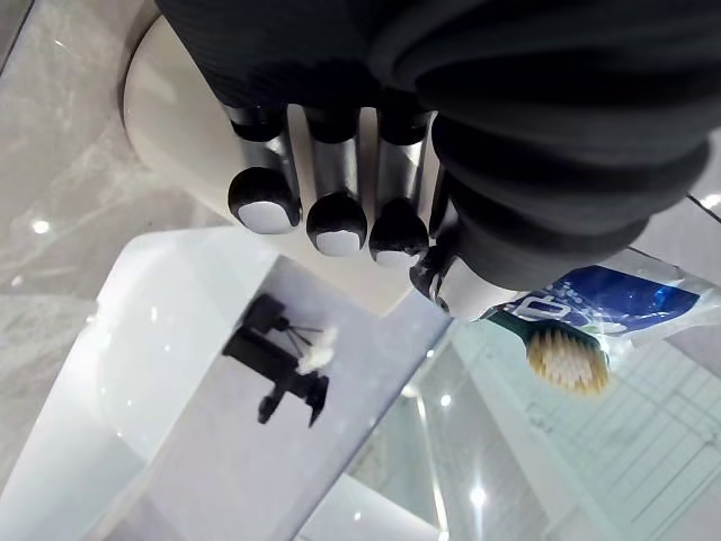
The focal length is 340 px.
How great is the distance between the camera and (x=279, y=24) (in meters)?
0.06

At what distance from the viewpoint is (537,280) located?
7.8 centimetres

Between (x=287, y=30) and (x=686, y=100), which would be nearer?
(x=686, y=100)

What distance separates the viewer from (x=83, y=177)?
6.16 inches

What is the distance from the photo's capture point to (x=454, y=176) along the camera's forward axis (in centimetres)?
6.9

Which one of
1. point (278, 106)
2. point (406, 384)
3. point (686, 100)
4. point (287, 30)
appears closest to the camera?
point (686, 100)

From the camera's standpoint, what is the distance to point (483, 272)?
8.4 cm

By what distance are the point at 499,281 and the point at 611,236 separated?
0.03 metres

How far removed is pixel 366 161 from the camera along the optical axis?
11.0cm

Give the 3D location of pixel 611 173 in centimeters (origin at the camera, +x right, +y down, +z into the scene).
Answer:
(3.6, -1.6, 5.0)

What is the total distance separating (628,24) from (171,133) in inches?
6.58

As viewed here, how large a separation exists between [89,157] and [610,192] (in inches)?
7.73

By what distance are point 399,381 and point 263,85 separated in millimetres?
666

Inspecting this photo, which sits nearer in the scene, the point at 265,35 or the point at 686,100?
the point at 686,100

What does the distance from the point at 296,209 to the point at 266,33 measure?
0.05 m

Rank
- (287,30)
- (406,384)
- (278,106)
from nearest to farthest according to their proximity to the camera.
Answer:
(287,30) < (278,106) < (406,384)

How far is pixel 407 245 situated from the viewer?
103mm

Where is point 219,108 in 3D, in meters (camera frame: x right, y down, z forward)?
(-0.064, -0.072, 0.144)

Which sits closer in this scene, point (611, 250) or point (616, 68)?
point (616, 68)

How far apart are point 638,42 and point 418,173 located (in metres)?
0.07

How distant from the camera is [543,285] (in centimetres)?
8.1

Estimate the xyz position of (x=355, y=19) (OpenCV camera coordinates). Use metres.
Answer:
(-0.003, -0.044, 0.058)

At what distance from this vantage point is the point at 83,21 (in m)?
0.12
